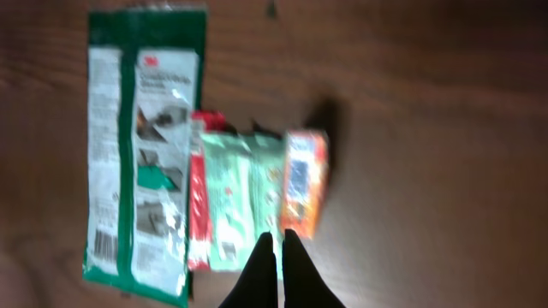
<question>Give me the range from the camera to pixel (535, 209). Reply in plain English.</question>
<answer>In this image, the depth of pixel (535, 209) is roughly 7.7 inches.</answer>
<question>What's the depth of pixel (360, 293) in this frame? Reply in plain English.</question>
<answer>From the lens, pixel (360, 293) is about 9.4 inches away.</answer>
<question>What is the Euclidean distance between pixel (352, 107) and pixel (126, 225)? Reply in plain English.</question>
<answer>Measured point to point, pixel (352, 107) and pixel (126, 225) are 10.0 inches apart.</answer>
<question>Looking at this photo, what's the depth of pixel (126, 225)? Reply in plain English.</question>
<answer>Pixel (126, 225) appears at a camera distance of 11.4 inches.</answer>
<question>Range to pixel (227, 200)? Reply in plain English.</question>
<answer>The range from the camera to pixel (227, 200) is 9.4 inches.</answer>
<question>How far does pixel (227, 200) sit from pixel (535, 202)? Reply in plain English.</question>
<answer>The estimated distance from pixel (227, 200) to pixel (535, 202) is 9.0 inches.</answer>
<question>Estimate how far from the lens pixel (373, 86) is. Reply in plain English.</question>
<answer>As far as I can tell, pixel (373, 86) is 8.6 inches from the camera.</answer>
